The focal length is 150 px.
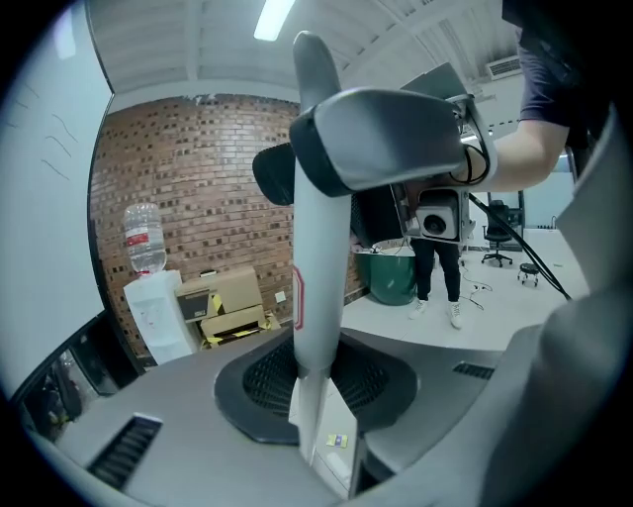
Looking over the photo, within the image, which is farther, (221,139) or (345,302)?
(345,302)

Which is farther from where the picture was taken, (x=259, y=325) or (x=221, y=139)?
(x=221, y=139)

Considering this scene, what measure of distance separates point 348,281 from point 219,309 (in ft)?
4.448

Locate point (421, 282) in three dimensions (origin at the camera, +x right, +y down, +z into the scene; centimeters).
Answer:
(108.7, 35.2, 123.0)

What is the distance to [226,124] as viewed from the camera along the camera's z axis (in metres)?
0.985

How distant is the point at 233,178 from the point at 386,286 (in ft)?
5.583

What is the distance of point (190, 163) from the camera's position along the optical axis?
0.892 metres

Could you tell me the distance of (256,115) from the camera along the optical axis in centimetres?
109.6

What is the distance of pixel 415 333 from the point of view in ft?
3.249

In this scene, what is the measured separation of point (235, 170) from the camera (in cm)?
107.2

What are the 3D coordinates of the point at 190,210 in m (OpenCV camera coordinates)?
(-0.895, -0.270, 0.930)

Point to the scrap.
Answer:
(338,441)

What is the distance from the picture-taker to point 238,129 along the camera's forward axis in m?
1.041

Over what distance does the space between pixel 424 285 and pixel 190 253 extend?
2.053 metres

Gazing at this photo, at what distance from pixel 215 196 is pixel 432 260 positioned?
197.0cm

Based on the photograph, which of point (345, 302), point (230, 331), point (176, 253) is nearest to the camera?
point (230, 331)

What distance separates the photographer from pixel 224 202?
105.1 centimetres

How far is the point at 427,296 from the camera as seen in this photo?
48.11 inches
